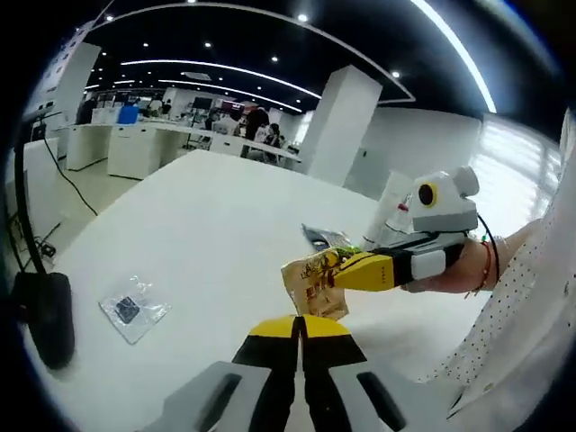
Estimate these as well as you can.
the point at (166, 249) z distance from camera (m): 0.197
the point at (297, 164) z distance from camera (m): 3.126
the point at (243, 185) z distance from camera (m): 0.524
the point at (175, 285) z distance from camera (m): 0.160
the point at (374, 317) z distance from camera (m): 0.225
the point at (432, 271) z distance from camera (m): 0.131
